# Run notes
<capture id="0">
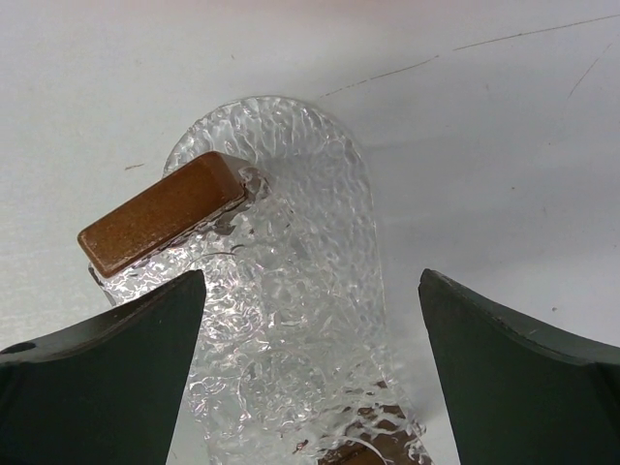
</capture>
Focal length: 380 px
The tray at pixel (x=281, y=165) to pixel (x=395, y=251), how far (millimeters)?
80

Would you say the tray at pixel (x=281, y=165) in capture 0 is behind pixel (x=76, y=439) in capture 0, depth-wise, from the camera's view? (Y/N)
Y

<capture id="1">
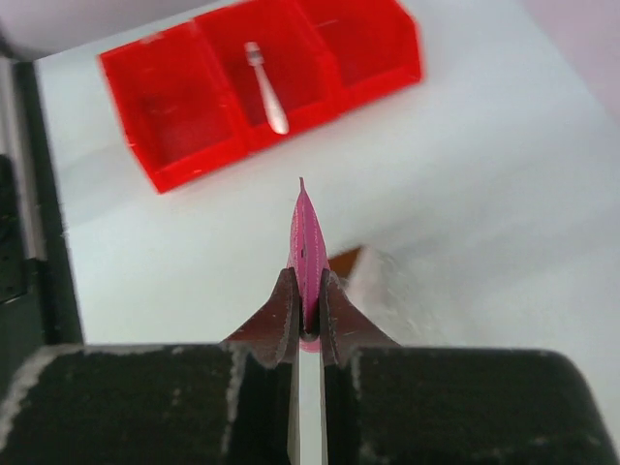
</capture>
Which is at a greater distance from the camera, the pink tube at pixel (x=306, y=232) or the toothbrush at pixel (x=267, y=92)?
toothbrush

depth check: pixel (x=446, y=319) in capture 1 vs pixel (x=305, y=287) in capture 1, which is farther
pixel (x=446, y=319) in capture 1

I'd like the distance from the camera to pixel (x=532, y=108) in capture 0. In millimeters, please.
205

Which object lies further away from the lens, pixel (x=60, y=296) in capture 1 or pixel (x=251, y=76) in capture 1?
pixel (x=251, y=76) in capture 1

